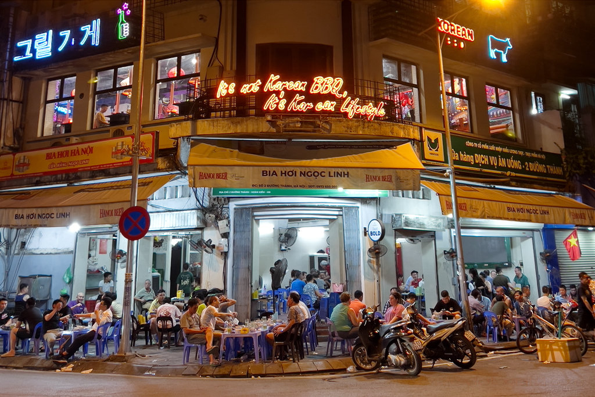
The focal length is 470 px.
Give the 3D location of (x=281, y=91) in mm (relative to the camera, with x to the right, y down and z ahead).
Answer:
(-445, -2979, 12977)

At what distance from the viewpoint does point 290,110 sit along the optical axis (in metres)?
12.9

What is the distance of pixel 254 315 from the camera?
544 inches

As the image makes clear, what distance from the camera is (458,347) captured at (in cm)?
861

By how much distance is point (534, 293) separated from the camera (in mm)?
17188

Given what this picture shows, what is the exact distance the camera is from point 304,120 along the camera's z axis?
1273 centimetres

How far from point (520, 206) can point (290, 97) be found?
8.14 m

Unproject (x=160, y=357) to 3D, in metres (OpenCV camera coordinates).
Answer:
(-3.14, 3.63, 10.66)

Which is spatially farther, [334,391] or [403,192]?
[403,192]

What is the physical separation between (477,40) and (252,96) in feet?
30.4

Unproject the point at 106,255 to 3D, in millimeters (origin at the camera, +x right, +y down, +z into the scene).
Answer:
(-7504, 2239, 18312)

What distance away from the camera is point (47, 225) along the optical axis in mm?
13289

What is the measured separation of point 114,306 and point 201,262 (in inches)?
127

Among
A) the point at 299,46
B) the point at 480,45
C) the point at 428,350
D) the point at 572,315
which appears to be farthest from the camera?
the point at 480,45

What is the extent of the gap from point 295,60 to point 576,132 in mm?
12713

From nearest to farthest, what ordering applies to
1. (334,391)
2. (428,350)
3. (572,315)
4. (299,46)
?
(334,391) < (428,350) < (572,315) < (299,46)

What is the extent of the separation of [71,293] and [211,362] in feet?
28.3

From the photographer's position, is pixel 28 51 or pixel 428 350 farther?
pixel 28 51

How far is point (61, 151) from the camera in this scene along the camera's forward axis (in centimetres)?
1452

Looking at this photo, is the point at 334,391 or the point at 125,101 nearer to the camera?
the point at 334,391

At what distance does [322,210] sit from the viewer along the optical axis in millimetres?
14273

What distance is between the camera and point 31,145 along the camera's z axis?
16234 millimetres

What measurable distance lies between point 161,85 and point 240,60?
3108 mm
